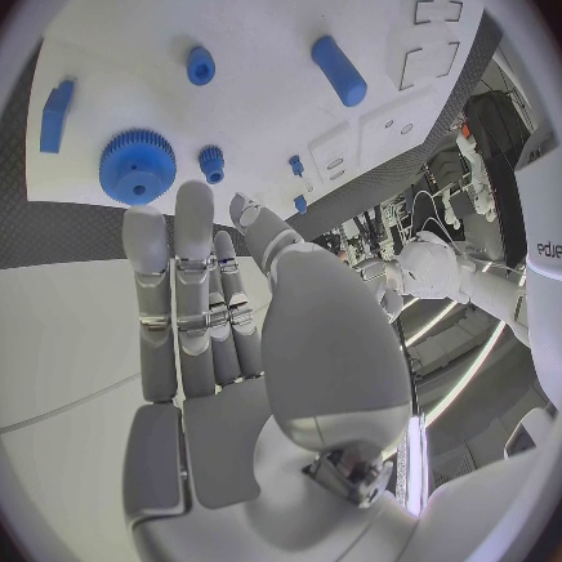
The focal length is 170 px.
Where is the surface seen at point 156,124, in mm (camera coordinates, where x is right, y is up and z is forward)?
(-82, 83, 79)

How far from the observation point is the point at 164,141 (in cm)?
9.1

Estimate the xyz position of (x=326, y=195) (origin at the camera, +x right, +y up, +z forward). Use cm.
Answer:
(9.7, 14.3, 34.1)

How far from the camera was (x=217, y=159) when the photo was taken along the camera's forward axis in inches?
4.94

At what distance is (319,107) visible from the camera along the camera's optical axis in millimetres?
125

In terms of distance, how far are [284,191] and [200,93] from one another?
0.611ft

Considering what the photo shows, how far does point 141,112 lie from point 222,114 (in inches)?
2.23

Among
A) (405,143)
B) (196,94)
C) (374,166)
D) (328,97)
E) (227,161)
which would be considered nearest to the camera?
(196,94)

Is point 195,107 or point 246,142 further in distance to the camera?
point 246,142

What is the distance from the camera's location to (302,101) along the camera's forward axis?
11.3 cm

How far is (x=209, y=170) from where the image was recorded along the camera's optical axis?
125mm

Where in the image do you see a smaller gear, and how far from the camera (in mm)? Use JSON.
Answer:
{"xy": [210, 160], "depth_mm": 123}

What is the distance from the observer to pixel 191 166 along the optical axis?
0.428 feet

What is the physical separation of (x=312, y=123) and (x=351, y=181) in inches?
8.31

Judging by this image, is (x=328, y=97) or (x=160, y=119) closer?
(x=160, y=119)

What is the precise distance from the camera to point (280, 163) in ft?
0.607

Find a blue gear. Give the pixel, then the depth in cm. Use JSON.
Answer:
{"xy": [137, 168], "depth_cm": 8.2}

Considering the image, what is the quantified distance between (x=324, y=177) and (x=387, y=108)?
121 mm

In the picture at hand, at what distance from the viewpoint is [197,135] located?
105 mm
